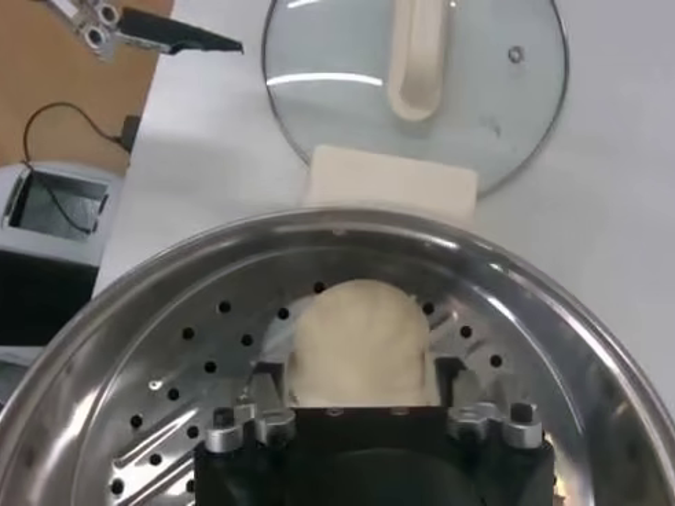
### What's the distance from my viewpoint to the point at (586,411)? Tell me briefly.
In this image, the depth of the point at (586,411) is roughly 0.210 m.

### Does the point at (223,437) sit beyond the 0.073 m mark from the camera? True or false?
true

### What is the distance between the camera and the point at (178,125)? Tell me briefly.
The camera sees the point at (178,125) at a depth of 0.423 m.

